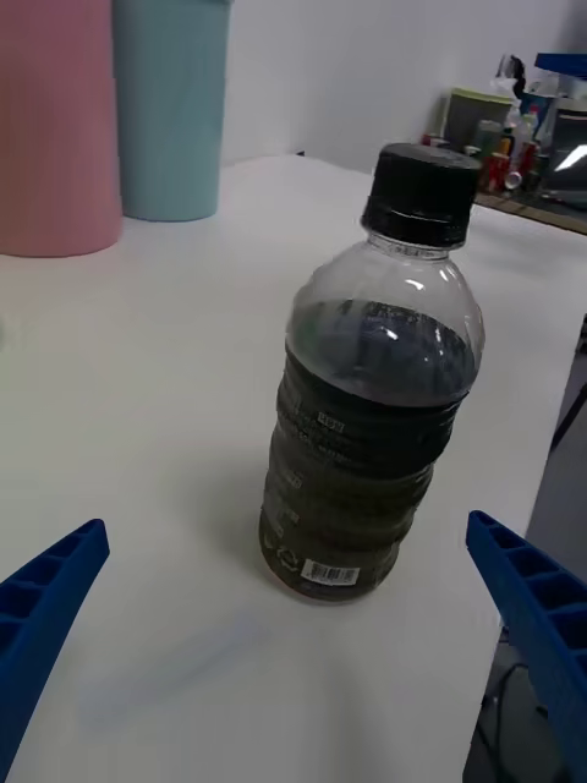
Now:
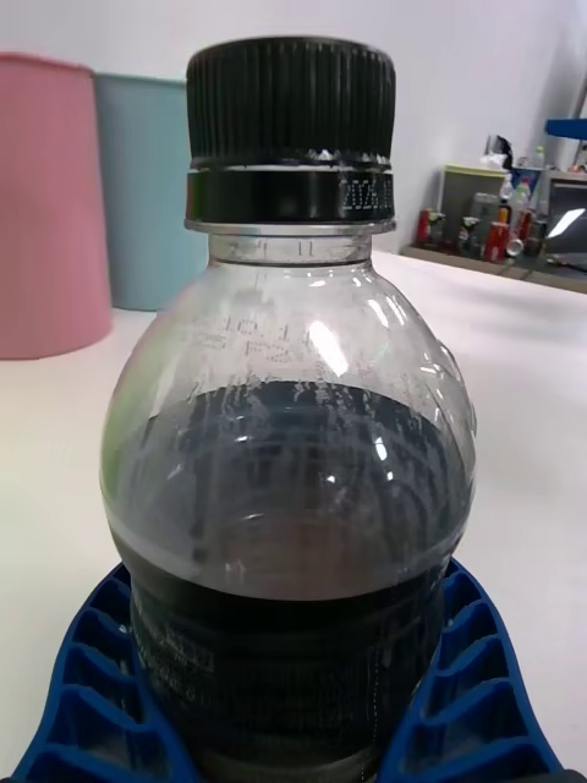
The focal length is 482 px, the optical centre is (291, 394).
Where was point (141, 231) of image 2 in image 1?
[149, 143]
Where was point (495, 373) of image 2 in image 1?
hidden
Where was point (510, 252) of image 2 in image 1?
[508, 185]
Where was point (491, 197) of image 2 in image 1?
[494, 125]
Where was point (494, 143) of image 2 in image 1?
[507, 65]
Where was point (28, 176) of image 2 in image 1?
[52, 84]
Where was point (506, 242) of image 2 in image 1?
[505, 174]
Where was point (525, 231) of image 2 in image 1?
[526, 164]
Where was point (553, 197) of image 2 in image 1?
[557, 129]
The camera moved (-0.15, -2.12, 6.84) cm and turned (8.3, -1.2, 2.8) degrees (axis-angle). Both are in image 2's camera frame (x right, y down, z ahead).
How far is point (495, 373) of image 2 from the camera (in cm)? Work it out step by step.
Same point in image 1: hidden, so can't triangulate
Depth by eye ≈ 46.0 cm
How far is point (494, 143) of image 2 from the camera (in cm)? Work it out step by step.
Same point in image 1: (507, 65)
Lens distortion: small
With the camera's turn undone = (507, 65) rotated by (-8.3, 1.2, -2.8) degrees = (487, 147)
Shift in x = 487 − 494 = -7 px, too small to triangulate
Depth by eye ≈ 208.0 cm
